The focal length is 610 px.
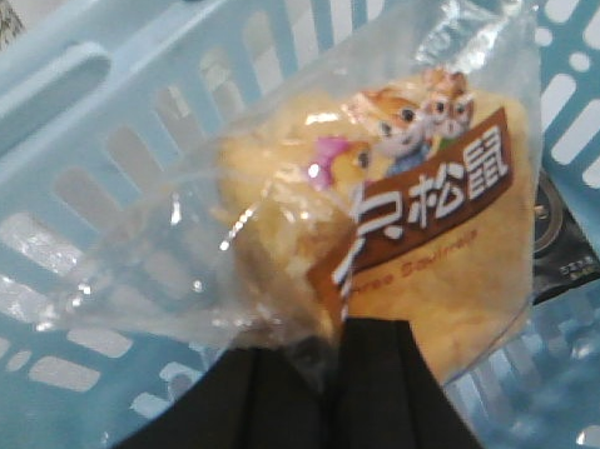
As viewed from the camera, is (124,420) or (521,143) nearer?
(521,143)

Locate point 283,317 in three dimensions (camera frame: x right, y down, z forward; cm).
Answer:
(-0.3, 1.6, 10.4)

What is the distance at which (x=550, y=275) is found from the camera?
28.2 cm

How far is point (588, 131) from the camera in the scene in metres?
0.278

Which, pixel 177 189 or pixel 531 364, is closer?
pixel 177 189

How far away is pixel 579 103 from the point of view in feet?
0.889

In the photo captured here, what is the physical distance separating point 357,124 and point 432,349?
57mm

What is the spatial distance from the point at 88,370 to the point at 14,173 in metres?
0.137

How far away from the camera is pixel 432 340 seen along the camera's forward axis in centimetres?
14.2

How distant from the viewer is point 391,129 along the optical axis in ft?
0.397

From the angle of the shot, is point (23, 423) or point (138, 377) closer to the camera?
point (23, 423)

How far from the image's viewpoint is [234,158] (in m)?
0.114

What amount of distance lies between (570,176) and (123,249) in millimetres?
222

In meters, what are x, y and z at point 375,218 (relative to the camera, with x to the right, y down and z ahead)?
(0.015, -0.001, 0.122)

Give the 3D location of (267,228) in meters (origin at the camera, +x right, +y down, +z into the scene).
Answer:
(-0.006, 0.001, 0.105)

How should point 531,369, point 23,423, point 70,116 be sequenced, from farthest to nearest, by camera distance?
point 531,369, point 23,423, point 70,116

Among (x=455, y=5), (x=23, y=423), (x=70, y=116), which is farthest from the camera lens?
(x=23, y=423)

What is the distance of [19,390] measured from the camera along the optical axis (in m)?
0.236

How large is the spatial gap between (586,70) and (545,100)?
0.030 meters

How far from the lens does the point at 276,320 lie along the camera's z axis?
0.344 ft

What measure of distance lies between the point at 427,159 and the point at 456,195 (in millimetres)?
13

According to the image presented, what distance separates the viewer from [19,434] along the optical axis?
0.233 meters

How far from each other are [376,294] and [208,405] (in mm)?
54
